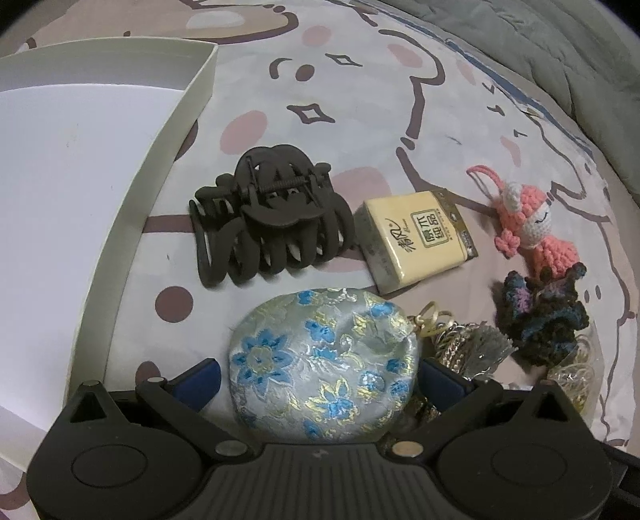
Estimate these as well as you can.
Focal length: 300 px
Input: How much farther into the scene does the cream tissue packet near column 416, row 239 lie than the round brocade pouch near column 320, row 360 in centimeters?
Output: 4.2 cm.
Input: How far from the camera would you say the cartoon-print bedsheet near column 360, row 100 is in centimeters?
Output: 21.6 cm.
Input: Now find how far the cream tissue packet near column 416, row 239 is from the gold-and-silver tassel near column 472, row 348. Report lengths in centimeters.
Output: 6.9 cm.
